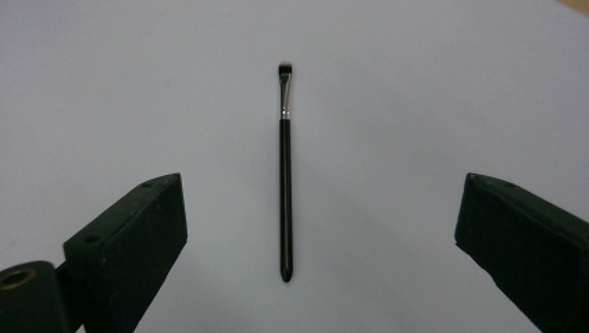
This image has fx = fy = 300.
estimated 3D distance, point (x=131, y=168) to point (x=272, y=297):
5 inches.
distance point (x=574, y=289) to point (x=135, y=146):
8 inches.
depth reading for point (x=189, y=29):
9 inches.
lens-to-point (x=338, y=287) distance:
7 inches.
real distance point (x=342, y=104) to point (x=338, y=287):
5 inches.
